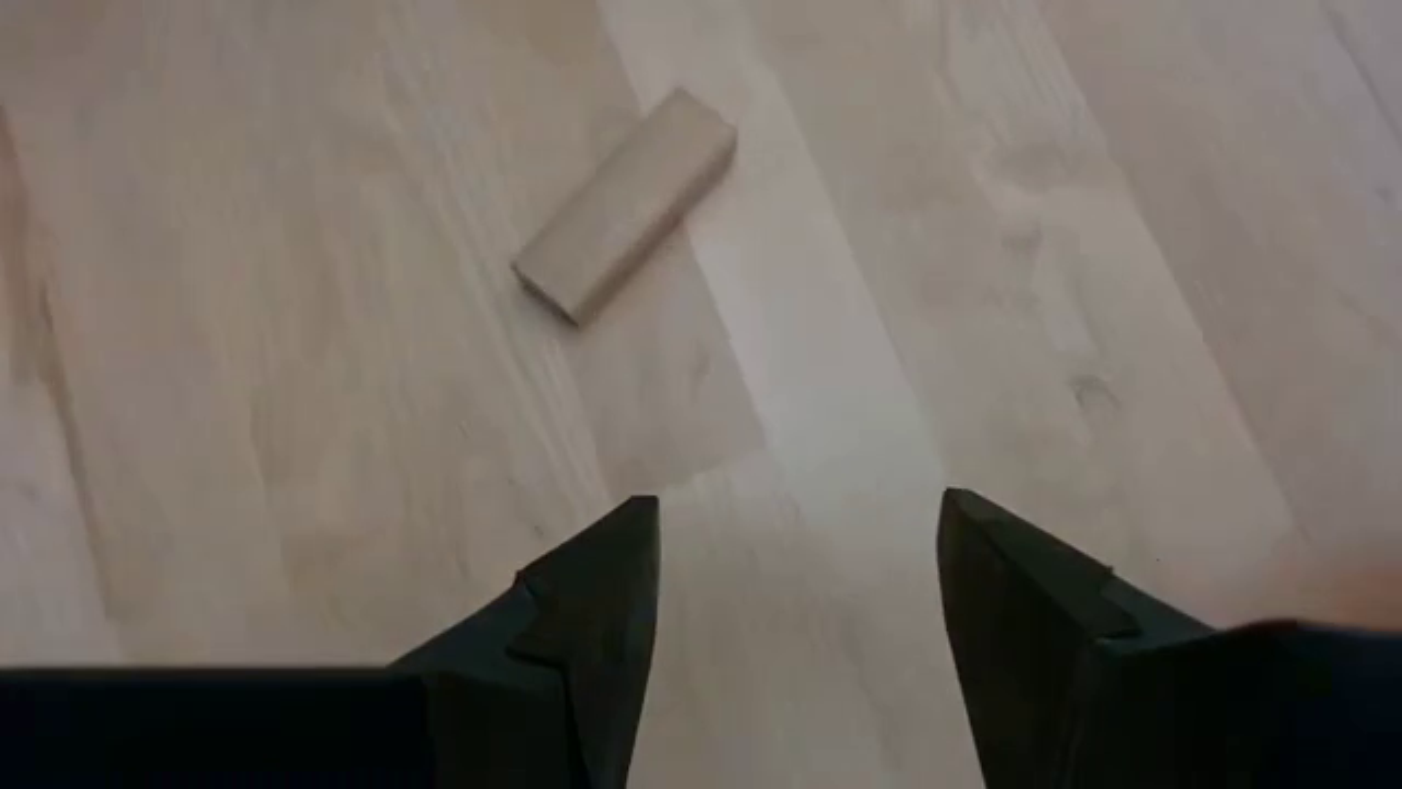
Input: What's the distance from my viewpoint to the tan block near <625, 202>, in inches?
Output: Roughly 8.1 inches.
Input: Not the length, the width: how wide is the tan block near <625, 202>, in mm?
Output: 27 millimeters
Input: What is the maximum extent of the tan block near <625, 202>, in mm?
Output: Maybe 76 millimeters.
